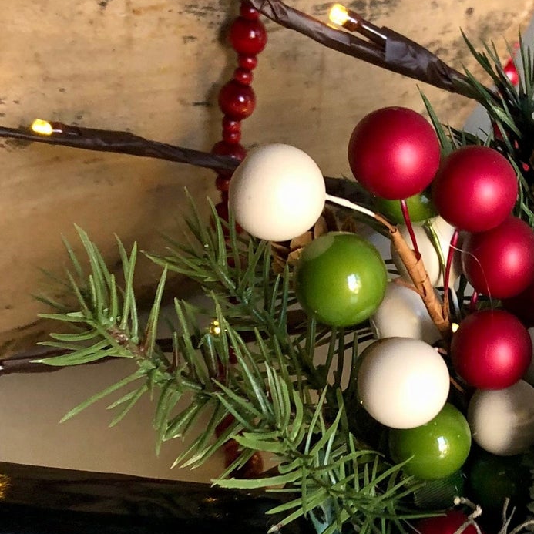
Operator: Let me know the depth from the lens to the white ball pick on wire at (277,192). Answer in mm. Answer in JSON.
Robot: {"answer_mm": 422}
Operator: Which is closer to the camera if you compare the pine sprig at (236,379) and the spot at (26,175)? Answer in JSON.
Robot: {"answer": "pine sprig at (236,379)"}
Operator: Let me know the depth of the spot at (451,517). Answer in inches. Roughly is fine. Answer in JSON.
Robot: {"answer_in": 18}
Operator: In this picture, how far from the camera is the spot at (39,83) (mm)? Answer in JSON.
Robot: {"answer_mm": 587}
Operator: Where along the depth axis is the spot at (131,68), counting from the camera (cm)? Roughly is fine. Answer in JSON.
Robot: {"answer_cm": 60}
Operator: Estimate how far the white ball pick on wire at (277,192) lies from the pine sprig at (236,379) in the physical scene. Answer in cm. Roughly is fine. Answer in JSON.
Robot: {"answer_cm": 6}
